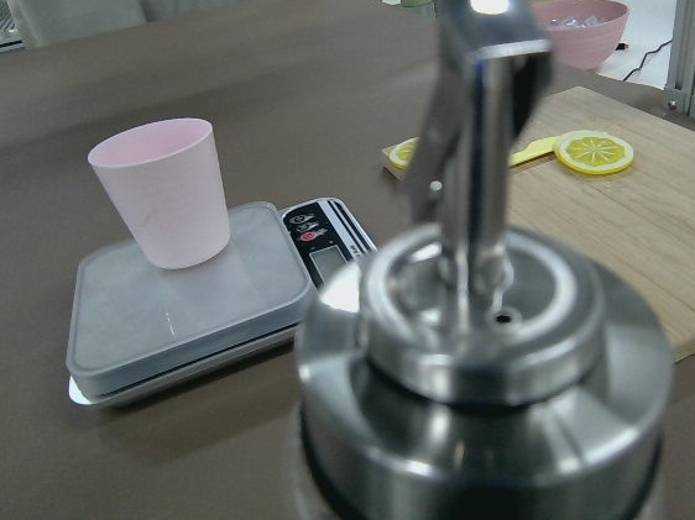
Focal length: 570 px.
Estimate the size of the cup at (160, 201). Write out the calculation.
True span ≈ 10.2 cm
Edges: (146, 124), (173, 268)
Span in pixels = √((173 − 146)² + (268 − 124)²) = 147 px
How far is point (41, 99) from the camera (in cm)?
93.3
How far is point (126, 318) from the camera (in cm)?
35.1
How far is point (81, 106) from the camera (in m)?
0.871
